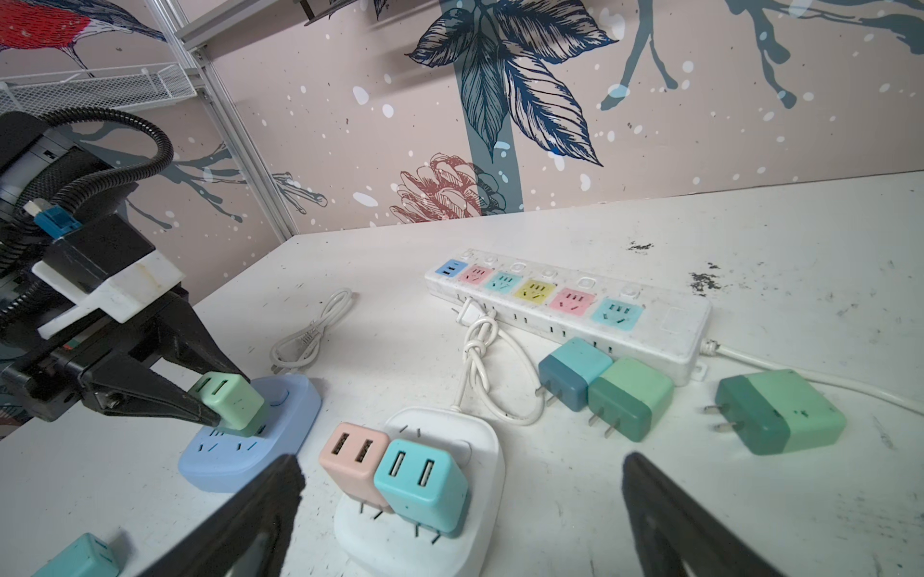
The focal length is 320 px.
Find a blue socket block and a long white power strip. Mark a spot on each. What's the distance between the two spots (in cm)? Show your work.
Blue socket block: at (575, 363), depth ≈ 26.0 cm
Long white power strip: at (640, 321), depth ≈ 27.2 cm
Offset in the image plane ≈ 6.6 cm
Depth offset = 27.2 - 26.0 = 1.2 cm
Total distance = sqrt(offset in the image plane^2 + depth offset^2) = sqrt(6.6^2 + 1.2^2) = 6.7 cm
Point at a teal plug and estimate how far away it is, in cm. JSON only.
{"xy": [88, 559], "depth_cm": 23.2}
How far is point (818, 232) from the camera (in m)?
0.349
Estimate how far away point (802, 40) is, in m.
0.397
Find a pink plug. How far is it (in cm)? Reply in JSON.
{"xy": [354, 449], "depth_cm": 18.7}
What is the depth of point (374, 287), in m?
0.502
